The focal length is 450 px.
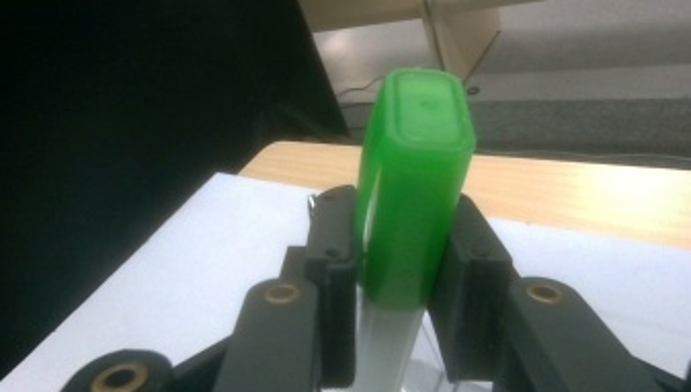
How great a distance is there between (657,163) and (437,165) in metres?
1.425

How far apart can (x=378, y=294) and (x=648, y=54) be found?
1.908 metres

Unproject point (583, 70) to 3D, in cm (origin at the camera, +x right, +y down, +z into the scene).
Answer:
(88.7, -46.6, 163.8)

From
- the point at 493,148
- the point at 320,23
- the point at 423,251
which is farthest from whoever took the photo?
the point at 320,23

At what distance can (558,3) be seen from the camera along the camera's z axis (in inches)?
83.45

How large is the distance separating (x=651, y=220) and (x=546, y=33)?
6.220 feet

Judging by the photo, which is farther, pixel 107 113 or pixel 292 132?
pixel 292 132

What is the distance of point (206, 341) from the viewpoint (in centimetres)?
36.9

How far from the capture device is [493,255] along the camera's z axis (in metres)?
0.075

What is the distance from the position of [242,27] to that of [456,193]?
1.452 metres

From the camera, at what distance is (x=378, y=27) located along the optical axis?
105.70 inches

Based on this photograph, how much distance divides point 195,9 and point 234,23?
13.0 centimetres

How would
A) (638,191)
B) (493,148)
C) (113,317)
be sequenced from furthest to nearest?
(493,148), (113,317), (638,191)

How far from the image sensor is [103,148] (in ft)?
3.699

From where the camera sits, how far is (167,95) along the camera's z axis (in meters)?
1.248

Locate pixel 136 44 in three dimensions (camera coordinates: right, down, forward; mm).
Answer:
(-551, -401, 1171)

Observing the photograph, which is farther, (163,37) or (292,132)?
(292,132)

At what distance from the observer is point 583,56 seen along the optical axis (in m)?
1.706

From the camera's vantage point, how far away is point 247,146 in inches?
58.40

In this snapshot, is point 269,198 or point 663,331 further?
point 269,198

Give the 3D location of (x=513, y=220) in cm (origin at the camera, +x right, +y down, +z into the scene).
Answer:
(13.1, 1.9, 34.5)

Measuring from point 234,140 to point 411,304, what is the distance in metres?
1.414

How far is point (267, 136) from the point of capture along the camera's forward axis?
154.1cm
